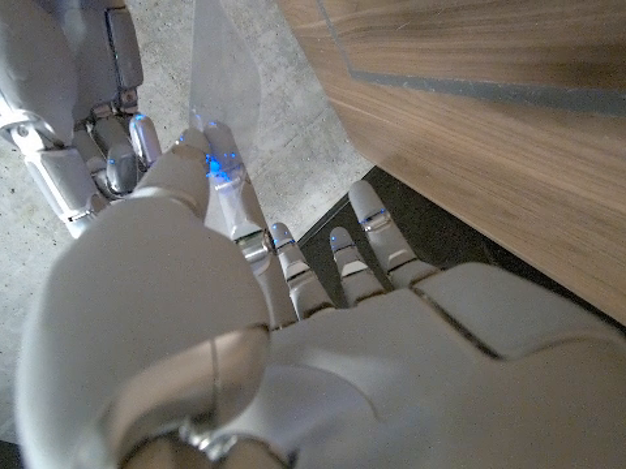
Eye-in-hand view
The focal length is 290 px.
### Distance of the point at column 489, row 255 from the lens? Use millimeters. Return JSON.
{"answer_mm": 487}

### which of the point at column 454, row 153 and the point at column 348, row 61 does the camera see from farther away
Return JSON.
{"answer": "point at column 348, row 61"}

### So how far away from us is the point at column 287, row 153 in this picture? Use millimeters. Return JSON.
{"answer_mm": 788}

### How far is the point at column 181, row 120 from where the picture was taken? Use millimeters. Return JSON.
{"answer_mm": 672}

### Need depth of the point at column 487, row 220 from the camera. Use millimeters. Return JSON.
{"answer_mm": 462}

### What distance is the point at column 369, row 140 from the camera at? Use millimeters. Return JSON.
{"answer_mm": 682}

